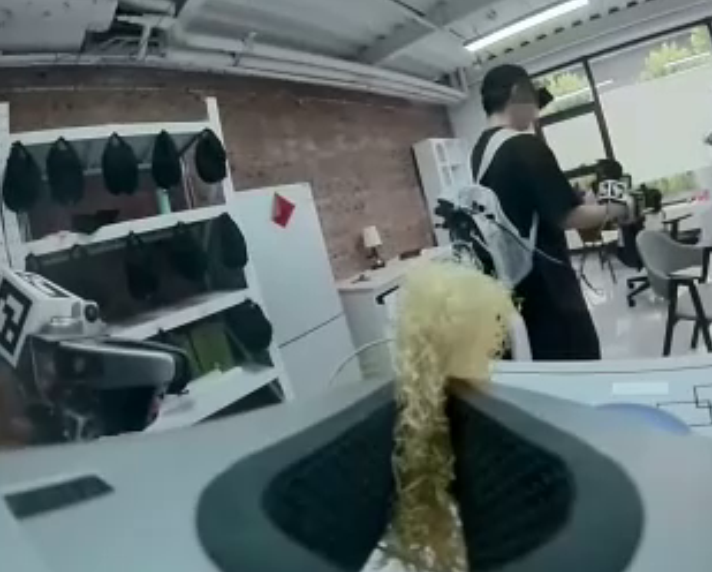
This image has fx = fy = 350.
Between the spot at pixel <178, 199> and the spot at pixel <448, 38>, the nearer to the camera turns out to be the spot at pixel <178, 199>.
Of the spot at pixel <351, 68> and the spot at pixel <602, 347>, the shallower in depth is the spot at pixel <602, 347>.
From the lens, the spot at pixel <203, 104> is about 7.3 ft away.
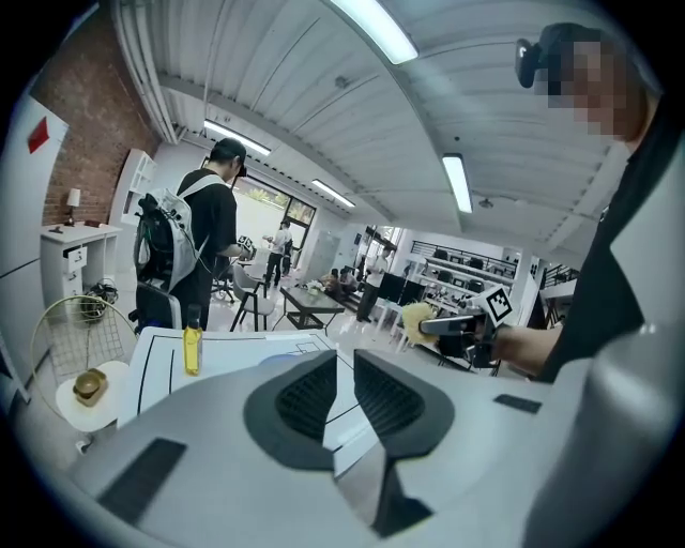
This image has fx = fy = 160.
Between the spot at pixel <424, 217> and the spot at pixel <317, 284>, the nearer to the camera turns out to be the spot at pixel <317, 284>.
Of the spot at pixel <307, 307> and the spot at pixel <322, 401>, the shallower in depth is the spot at pixel <322, 401>.
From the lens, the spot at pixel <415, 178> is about 7.8 ft away.
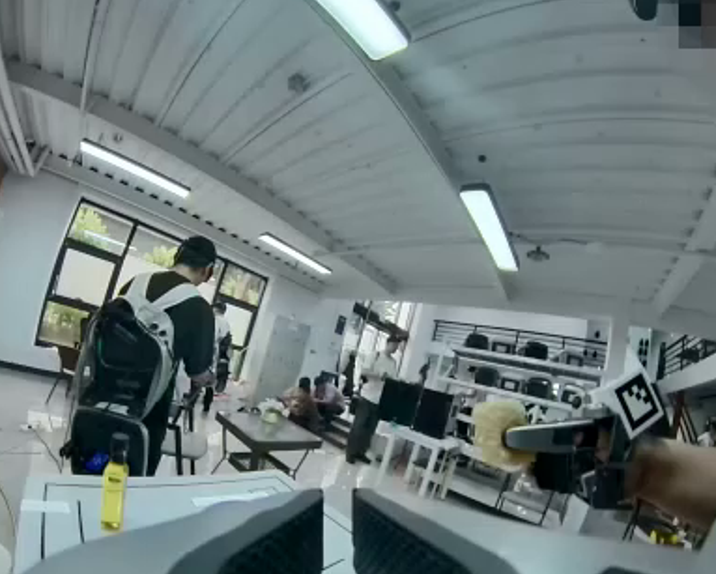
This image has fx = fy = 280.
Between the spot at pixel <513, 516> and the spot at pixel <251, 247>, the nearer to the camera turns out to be the spot at pixel <513, 516>.
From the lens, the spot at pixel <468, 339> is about 11.9 ft away.
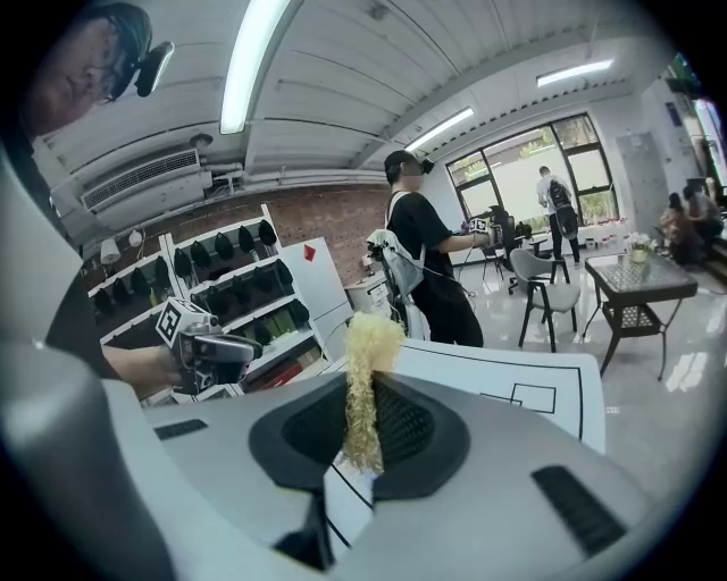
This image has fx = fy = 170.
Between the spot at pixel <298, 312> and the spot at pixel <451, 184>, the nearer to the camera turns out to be the spot at pixel <298, 312>.
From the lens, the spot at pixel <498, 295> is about 6.8 ft away.
